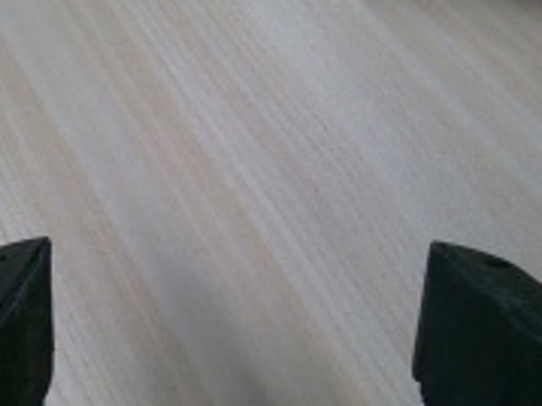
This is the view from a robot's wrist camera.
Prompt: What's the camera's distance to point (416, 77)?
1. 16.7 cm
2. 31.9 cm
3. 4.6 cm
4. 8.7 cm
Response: 1

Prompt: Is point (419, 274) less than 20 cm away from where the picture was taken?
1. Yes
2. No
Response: 1

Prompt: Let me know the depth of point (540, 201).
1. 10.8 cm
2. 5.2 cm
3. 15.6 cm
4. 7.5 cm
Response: 3

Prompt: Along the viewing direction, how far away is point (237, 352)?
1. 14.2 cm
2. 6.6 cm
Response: 1

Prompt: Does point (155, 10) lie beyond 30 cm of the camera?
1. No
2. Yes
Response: 1

